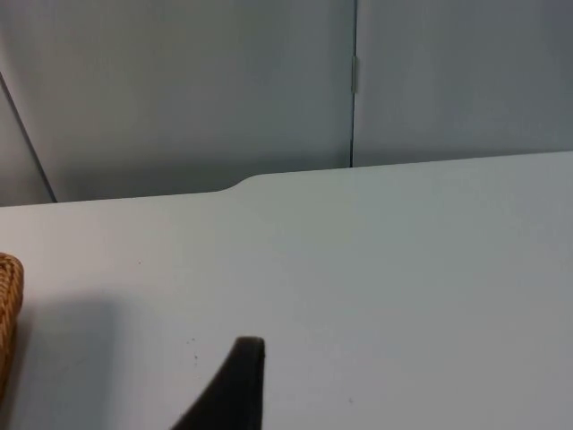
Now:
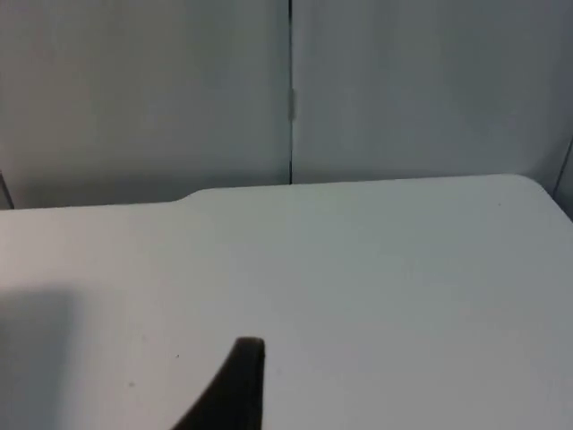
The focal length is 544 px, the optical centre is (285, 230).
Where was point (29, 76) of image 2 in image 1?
[64, 55]
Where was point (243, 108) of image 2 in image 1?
[297, 83]
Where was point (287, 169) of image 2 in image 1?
[347, 150]
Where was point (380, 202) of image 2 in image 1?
[455, 186]
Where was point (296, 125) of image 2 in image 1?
[358, 100]
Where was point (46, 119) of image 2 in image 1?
[84, 102]
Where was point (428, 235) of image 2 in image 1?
[515, 226]
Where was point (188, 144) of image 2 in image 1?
[237, 125]
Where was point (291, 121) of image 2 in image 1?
[352, 95]
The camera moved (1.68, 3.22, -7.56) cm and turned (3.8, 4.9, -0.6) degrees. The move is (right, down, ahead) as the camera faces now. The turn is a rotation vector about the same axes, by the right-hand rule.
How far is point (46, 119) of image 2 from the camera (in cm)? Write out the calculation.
Match in image 1: (84, 102)
Lens distortion: small
With the camera's turn undone = (84, 102) rotated by (-3.8, -4.9, 0.6) degrees = (34, 133)
Shift in y = 133 − 119 = 14 px
Pixels from centre = 133 − 230 = -97 px
Depth = (focal length × move down − pixels from centre × move ahead) ÷ shift = (544 × 3.22 − (-97) × (-7.56)) ÷ 14 = (1751.68 − 733.32) ÷ 14 = 1018.36 ÷ 14 = 72.7 cm
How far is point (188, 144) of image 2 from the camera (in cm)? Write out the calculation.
Match in image 1: (237, 125)
Lens distortion: small
With the camera's turn undone = (237, 125) rotated by (-3.8, -4.9, 0.6) degrees = (191, 160)
Shift in y = 160 − 144 = 16 px
Pixels from centre = 160 − 230 = -70 px
Depth = (focal length × move down − pixels from centre × move ahead) ÷ shift = (544 × 3.22 − (-70) × (-7.56)) ÷ 16 = (1751.68 − 529.2) ÷ 16 = 1222.48 ÷ 16 = 76.4 cm
